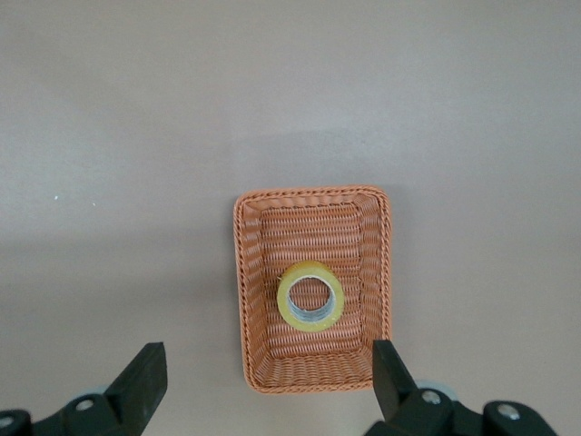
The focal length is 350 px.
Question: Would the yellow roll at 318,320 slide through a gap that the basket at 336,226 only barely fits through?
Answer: Yes.

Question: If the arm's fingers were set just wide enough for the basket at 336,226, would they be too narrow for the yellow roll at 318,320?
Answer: No.

